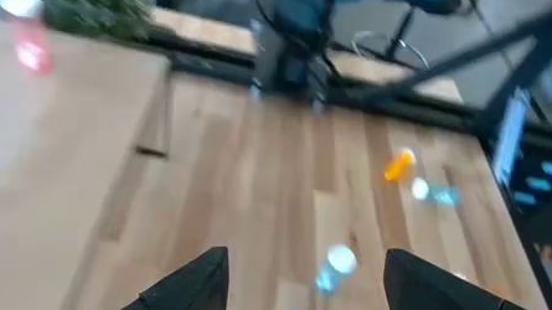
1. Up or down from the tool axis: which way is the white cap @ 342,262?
down
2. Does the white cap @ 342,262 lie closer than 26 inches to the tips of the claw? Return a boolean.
true
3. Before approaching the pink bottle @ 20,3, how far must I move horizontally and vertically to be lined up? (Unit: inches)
8.7 inches left, 3.7 inches up
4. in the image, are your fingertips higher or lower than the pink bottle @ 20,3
lower
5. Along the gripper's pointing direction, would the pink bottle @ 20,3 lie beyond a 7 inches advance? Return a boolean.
true
